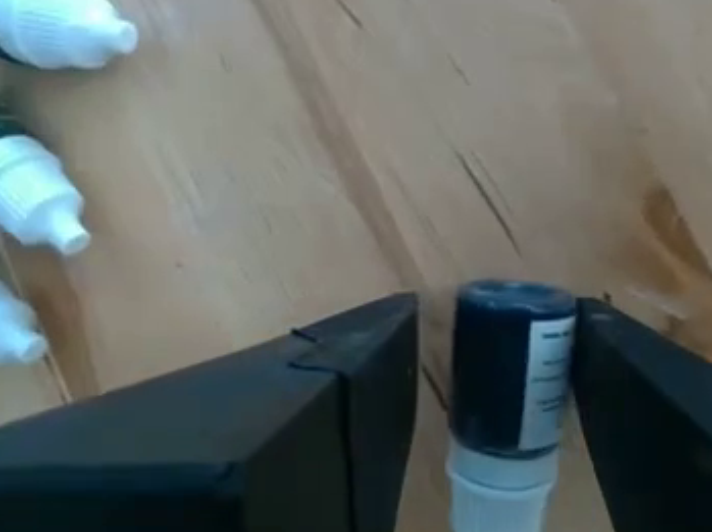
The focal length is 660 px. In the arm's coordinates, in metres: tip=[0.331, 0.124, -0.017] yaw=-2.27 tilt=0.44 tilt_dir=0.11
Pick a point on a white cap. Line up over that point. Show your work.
White cap: at (58, 25)
Spot straight below the gripper: (504, 322)
Gap right in the image ≈ -0.073 m
Gap up in the image ≈ 0.050 m
Image right, in the arm's axes = (cos(yaw), sin(yaw)) = (cos(-2.27), sin(-2.27)) = (-0.644, -0.765)
Image up, in the arm's axes = (-sin(yaw), cos(yaw)) = (0.765, -0.644)
Move = gap right × image right + gap up × image up = -0.073 × (-0.644, -0.765) + 0.050 × (0.765, -0.644) = (0.085, 0.024) m
New position = tip + move = (0.331, 0.124) + (0.085, 0.024) = (0.416, 0.148) m
Distance to move = √(0.085² + 0.024²) = 0.088 m
Lined up before the move (within 0.02 m)? 0.088 ≥ 0.02, so no
